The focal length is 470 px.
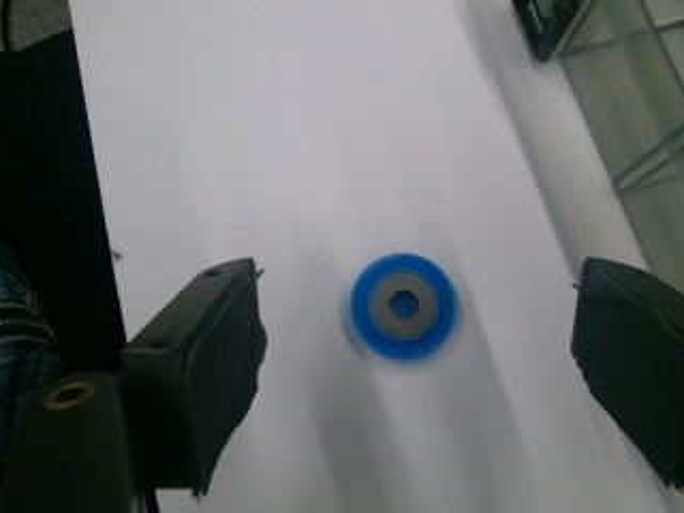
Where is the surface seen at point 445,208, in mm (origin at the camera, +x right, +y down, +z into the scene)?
(31, -14, 136)

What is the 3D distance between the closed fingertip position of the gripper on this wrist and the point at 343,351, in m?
0.031

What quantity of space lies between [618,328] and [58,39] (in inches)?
13.35

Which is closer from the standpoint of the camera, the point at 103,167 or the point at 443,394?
the point at 443,394

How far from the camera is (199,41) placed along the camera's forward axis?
15.4cm

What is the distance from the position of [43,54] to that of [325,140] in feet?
0.763

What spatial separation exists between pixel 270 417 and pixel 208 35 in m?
0.122

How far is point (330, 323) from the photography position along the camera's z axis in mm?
132

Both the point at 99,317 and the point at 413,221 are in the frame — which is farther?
the point at 99,317

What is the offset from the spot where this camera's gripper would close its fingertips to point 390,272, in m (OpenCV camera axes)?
(-0.004, -0.004, 0.014)

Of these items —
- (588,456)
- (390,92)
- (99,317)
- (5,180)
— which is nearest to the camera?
(588,456)

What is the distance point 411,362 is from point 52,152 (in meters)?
0.227

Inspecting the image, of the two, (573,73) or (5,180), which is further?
(5,180)

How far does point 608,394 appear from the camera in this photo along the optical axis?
8.0cm

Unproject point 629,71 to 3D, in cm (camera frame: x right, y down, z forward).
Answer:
(7.1, -4.6, 10.9)

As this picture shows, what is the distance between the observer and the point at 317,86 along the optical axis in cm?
14.8

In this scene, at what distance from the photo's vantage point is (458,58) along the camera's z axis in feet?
0.481

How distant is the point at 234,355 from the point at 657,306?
0.070 metres

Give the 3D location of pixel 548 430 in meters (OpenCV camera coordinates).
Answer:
(0.056, 0.047, 0.121)

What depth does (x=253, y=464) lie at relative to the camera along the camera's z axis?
0.411 feet

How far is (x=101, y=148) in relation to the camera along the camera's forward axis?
0.486ft

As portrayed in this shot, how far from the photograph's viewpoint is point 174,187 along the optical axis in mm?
144

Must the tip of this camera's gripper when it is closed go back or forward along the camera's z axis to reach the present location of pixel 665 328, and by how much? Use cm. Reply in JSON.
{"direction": "back", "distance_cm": 4.6}

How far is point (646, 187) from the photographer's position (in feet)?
0.382

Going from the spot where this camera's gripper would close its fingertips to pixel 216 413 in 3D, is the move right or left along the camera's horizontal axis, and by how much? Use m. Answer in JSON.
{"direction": "left", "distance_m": 0.037}

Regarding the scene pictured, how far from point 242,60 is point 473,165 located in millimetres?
81

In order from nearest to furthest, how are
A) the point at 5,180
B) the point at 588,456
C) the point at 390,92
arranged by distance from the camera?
the point at 588,456 → the point at 390,92 → the point at 5,180
